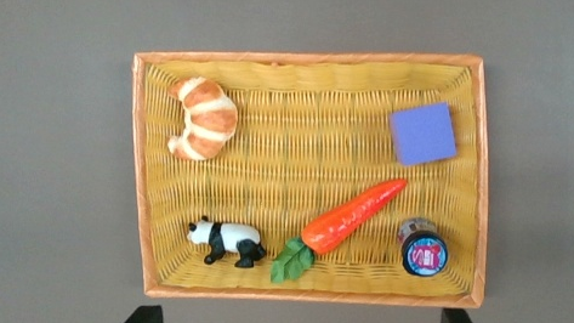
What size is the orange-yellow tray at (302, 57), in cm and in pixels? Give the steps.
Actual size: about 39.9 cm
Edges: (136, 178), (488, 181)
Apparent size = sqrt((488 - 136)^2 + (181 - 178)^2) = 352 px
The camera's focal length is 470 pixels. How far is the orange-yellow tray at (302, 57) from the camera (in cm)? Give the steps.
Distance = focal length * actual size / apparent size = 470 * 39.9 / 352 = 53.3 cm
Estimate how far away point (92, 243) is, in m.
0.616
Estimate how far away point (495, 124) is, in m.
0.581
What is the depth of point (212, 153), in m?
0.563
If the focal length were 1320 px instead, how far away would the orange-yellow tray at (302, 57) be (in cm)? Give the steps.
Distance = focal length * actual size / apparent size = 1320 * 39.9 / 352 = 149.6 cm
